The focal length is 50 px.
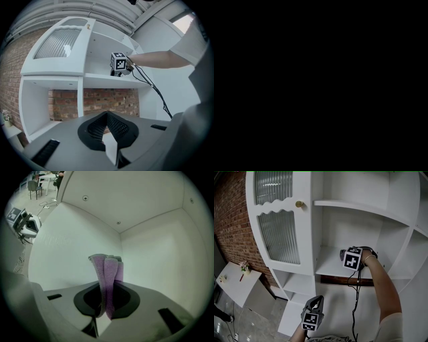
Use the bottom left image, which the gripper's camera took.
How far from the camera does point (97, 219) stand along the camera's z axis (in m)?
0.14

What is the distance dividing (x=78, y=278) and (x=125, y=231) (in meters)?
0.24

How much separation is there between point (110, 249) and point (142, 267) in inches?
4.88

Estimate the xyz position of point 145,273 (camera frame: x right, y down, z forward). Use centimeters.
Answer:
(12.6, 5.6, 13.5)

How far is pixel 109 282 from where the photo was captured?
3.53 inches

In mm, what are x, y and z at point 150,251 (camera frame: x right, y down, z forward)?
(139, -12, 134)

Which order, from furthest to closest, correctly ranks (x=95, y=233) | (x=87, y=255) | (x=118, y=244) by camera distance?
(x=118, y=244), (x=95, y=233), (x=87, y=255)

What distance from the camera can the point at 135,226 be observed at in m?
0.18

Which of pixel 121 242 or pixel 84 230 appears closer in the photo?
pixel 84 230

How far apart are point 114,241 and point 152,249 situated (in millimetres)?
135

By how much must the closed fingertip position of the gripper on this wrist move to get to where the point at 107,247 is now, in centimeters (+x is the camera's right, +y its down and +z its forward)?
(0.7, -7.9, 4.5)

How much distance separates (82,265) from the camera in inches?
3.75

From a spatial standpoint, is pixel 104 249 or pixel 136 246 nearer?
pixel 104 249

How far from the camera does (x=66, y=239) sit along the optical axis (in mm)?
80

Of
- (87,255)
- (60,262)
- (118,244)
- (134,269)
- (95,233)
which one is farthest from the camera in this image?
(118,244)

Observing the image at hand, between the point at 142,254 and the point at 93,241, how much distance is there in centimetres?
16.3

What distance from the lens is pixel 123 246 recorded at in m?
0.21

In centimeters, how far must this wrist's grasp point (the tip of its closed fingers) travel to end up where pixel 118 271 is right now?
3.5

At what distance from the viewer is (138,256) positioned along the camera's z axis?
16.1 centimetres

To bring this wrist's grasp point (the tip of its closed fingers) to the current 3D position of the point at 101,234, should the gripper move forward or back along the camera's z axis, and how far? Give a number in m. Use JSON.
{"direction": "forward", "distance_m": 0.037}

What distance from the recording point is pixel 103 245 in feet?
0.47

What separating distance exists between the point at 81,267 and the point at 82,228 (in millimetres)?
88

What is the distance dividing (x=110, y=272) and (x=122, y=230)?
19.5 cm

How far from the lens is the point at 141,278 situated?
0.466ft

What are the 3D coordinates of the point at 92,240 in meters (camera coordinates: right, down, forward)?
(-0.036, -0.038, 0.121)

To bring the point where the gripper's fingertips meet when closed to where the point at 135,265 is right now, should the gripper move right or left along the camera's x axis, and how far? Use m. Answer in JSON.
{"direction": "right", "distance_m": 0.109}

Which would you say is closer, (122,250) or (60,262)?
(60,262)
